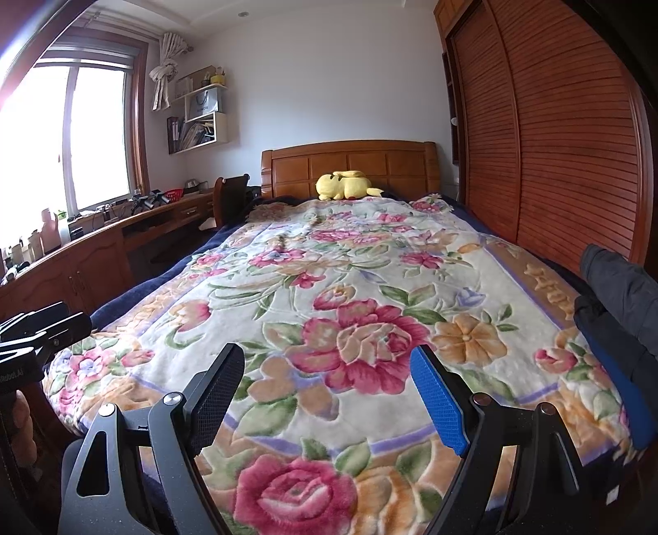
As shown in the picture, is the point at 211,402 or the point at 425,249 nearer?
the point at 211,402

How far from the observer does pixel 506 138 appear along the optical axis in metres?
0.806

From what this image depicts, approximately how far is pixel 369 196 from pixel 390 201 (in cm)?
18.0

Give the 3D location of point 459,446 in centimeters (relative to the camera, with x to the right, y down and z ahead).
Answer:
(4.3, 5.4, 6.1)

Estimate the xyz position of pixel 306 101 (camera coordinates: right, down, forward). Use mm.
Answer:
(-162, -1379, 1641)

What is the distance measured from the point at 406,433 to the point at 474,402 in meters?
0.249

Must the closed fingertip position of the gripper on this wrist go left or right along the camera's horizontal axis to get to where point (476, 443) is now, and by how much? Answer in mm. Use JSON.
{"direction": "right", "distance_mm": 42}

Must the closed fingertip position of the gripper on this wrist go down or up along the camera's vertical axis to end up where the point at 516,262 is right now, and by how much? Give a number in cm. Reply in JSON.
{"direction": "up", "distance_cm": 8.1}

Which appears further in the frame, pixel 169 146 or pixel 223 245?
pixel 169 146

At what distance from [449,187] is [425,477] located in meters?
1.904

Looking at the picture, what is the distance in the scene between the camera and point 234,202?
1481 millimetres

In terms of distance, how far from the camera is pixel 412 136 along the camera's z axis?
1621 millimetres

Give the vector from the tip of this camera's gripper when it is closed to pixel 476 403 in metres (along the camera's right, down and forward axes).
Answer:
(0.051, 0.007, -0.059)

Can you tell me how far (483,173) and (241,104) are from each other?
189.9cm

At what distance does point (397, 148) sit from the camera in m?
1.641

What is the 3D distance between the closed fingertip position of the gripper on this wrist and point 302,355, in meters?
0.319

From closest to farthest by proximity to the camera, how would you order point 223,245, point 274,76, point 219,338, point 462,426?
1. point 462,426
2. point 219,338
3. point 223,245
4. point 274,76

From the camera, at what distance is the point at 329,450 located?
0.252 meters

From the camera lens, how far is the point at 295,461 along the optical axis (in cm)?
23.9

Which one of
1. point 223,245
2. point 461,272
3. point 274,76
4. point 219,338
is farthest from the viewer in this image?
point 274,76

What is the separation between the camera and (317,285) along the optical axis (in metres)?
0.672

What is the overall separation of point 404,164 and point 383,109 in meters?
0.466

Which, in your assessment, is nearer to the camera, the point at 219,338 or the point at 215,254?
the point at 219,338

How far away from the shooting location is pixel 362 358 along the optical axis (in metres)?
0.415

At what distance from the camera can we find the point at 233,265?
2.892 ft

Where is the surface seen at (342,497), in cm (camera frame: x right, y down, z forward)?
(1.5, 22.6, 19.2)

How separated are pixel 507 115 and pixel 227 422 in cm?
136.9
